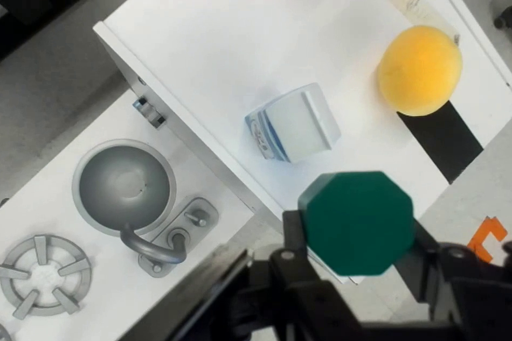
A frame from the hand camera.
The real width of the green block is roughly 4 cm.
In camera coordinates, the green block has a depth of 15 cm.
